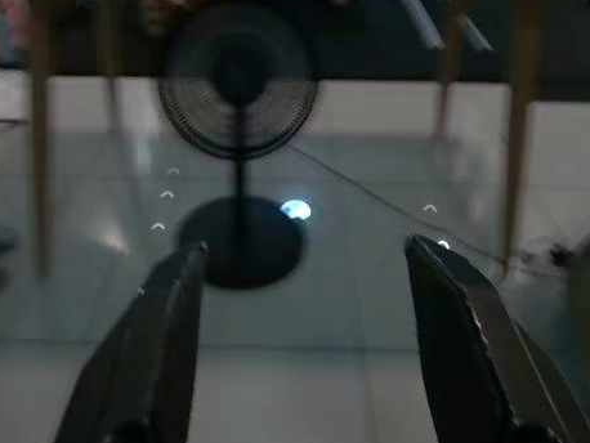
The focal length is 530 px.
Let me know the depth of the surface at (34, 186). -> That's 99.8 cm.
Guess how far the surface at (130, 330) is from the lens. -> It's roughly 7.9 cm from the lens.
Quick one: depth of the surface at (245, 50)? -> Close to 95.9 cm.
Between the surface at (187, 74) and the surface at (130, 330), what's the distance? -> They're about 94.7 cm apart.
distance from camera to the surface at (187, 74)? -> Roughly 96.4 cm from the viewpoint.
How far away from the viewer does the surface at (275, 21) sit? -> Close to 95.5 cm.
